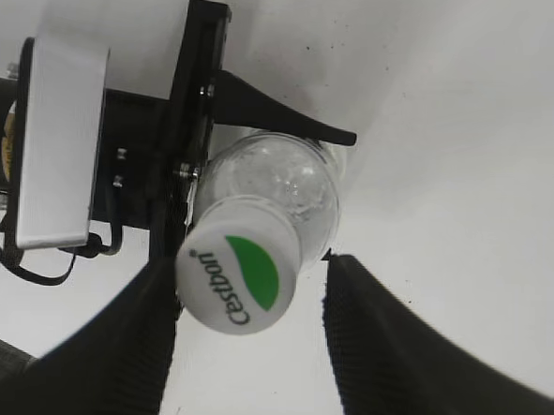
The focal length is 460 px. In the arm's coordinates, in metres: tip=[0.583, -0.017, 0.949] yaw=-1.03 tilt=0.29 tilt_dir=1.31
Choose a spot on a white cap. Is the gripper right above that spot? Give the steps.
White cap: pixel (237, 278)
Where the gripper would land: (251, 290)
Gap right in the picture: about -0.002 m
Gap up in the picture: about 0.006 m
Picture right, in the arm's axes = (cos(yaw), sin(yaw)) = (cos(-1.03), sin(-1.03)) = (0.515, -0.857)
Picture up, in the arm's axes = (-sin(yaw), cos(yaw)) = (0.857, 0.515)
Move = gap right * picture right + gap up * picture up = -0.002 * (0.515, -0.857) + 0.006 * (0.857, 0.515) = (0.004, 0.005) m
Goal = tip + move = (0.583, -0.017) + (0.004, 0.005) = (0.587, -0.012) m
Length of the move = sqrt(0.004^2 + 0.005^2) = 0.006 m
Lined up (within 0.02 m)? 0.006 < 0.02, so yes
